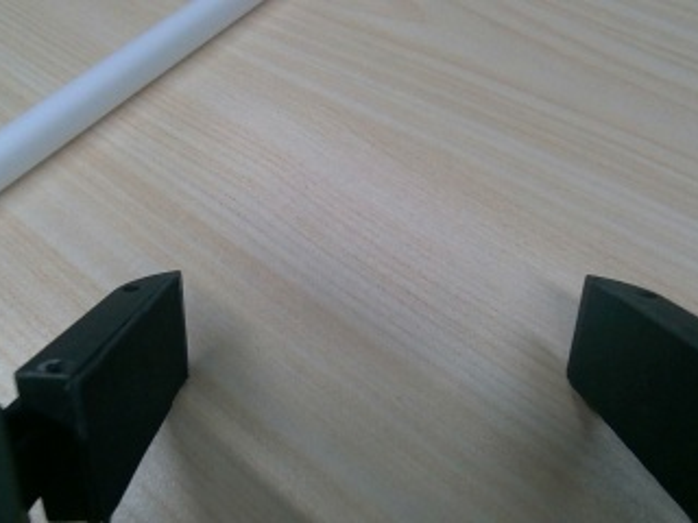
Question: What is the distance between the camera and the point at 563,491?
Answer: 0.094 m.

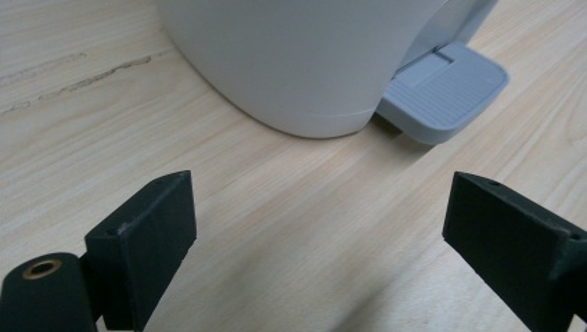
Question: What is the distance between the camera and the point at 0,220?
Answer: 0.124 m.

